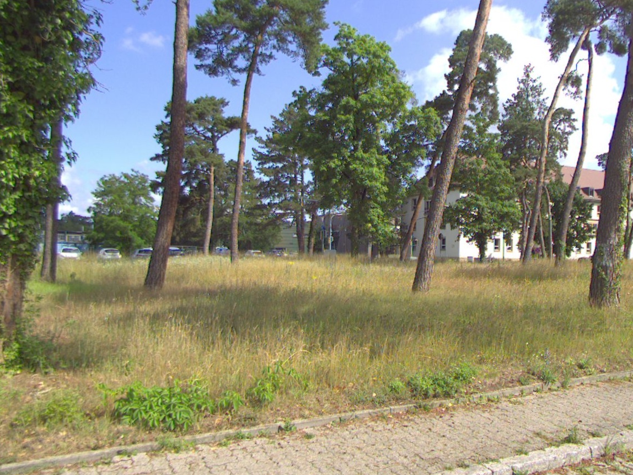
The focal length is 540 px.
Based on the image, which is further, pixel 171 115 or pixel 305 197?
pixel 305 197

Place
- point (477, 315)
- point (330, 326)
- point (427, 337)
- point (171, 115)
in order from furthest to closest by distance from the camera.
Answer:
point (171, 115), point (477, 315), point (330, 326), point (427, 337)

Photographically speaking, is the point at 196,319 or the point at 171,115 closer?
the point at 196,319

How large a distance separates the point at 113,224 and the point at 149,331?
191 feet

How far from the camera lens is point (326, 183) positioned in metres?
41.5

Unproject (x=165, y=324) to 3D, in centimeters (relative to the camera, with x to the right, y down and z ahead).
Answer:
(-196, 110, 725)

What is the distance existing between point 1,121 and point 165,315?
3.79m

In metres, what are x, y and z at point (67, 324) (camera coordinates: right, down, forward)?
(-3.26, 1.10, 7.39)

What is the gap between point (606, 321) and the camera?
8.92 m

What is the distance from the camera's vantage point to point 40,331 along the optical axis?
668 centimetres

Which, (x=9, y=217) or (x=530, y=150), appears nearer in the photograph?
(x=9, y=217)

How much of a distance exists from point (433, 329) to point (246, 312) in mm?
2953

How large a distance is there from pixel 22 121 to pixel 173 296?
6406 mm

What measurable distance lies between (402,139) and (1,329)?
134ft

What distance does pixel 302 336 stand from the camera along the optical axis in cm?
722

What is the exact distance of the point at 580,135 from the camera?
36.9 meters

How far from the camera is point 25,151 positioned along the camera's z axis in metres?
5.30

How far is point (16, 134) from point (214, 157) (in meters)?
36.8

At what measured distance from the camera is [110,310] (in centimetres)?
882

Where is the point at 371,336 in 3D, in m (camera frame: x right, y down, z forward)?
(0.74, 1.26, 7.11)

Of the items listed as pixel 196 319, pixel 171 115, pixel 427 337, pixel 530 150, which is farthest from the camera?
pixel 530 150

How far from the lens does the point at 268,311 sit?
29.0ft

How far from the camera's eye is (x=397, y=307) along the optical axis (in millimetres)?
10016
